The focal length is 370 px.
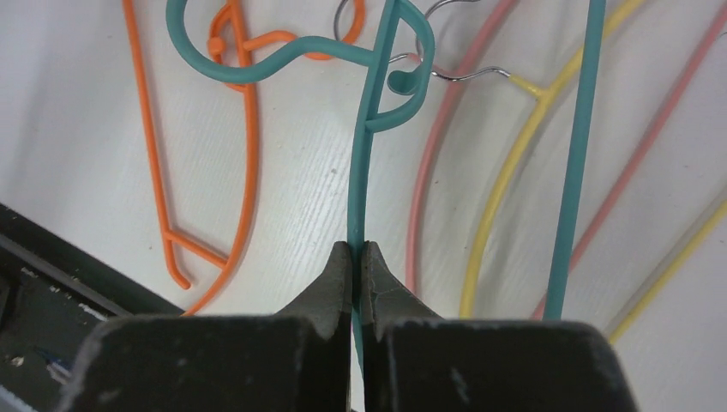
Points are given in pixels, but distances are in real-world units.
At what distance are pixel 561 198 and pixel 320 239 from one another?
157mm

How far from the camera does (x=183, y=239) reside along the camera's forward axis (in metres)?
0.282

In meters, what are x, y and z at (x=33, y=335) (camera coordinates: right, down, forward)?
(-0.292, 0.114, 0.327)

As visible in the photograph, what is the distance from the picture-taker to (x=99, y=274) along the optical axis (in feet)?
1.039

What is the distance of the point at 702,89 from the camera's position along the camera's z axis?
0.202m

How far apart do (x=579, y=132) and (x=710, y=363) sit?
15.1cm

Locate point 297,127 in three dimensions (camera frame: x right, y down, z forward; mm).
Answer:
(-45, -56, 260)

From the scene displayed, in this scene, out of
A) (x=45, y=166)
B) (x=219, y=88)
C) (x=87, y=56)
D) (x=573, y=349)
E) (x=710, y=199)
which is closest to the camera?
(x=573, y=349)

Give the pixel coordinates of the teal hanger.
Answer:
[370, 129]

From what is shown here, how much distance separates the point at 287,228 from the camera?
267 millimetres

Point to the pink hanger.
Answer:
(418, 190)

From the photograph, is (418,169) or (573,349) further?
(418,169)

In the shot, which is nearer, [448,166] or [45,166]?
[448,166]

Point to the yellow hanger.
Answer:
[493,197]

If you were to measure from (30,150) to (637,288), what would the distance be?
47.3cm

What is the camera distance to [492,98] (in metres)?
0.228

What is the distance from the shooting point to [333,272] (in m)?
0.107

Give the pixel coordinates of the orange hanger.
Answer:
[250,154]

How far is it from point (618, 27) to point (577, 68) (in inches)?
1.24

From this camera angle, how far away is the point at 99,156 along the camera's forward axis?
30.3 centimetres

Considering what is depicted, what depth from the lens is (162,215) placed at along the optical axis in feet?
0.934
